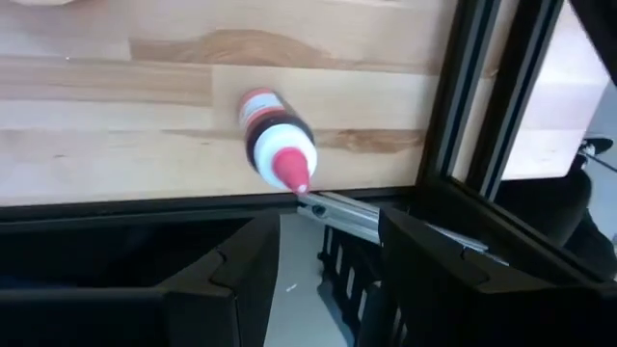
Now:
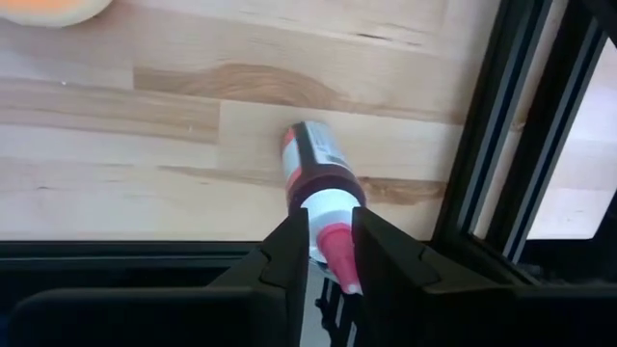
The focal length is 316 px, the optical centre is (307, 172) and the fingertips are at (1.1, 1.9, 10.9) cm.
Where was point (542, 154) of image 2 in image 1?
[512, 99]
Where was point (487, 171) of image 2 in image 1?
[460, 119]
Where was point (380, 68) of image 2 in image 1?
[358, 25]
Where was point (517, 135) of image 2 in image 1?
[491, 81]
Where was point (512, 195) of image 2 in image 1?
[487, 139]
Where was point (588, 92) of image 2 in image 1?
[554, 37]
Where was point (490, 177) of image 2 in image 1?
[463, 125]
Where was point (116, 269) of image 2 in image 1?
[134, 225]
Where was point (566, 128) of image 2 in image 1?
[533, 75]
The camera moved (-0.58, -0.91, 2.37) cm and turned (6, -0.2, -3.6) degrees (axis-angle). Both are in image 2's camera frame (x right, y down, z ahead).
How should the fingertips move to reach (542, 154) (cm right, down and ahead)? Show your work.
In image 1: (512, 99)
Lens distortion: small
Without the rotation = (512, 99) rotated by (-6, 0.2, 3.6) degrees = (513, 146)
Shift in x = 513 - 542 = -29 px
Pixels from centre = 513 - 307 = 206 px
Depth = (focal length * move right - pixels from centre * move ahead) / shift = (316 * (-0.58) - 206 * 2.37) / (-29) = (-183.28 - 488.22) / (-29) = -671.5 / (-29) = 23.2 cm
Right of the camera: about 17.5 cm
Down from the camera: about -1.3 cm
Offset = (right, down, depth) - fingertips = (17.5, -1.3, 23.2) - (1.1, 1.9, 10.9) = (16.4, -3.2, 12.3) cm
Between the fingers? no
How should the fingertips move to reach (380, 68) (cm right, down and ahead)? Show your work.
In image 1: (358, 25)
Lens distortion: small
Without the rotation = (358, 25) rotated by (-6, 0.2, 3.6) degrees = (365, 67)
Shift in x = 365 - 380 = -15 px
Pixels from centre = 365 - 307 = 58 px
Depth = (focal length * move right - pixels from centre * move ahead) / shift = (316 * (-0.58) - 58 * 2.37) / (-15) = (-183.28 - 137.46) / (-15) = -320.74 / (-15) = 21.4 cm
Right of the camera = (x - centre x) * depth / focal length = (380 - 307) * 21.4 / 316 = 4.9 cm
Down from the camera = (y - centre y) * depth / focal length = (68 - 172) * 21.4 / 316 = -7.0 cm
Offset = (right, down, depth) - fingertips = (4.9, -7.0, 21.4) - (1.1, 1.9, 10.9) = (3.8, -8.9, 10.5) cm
Between the fingers? no
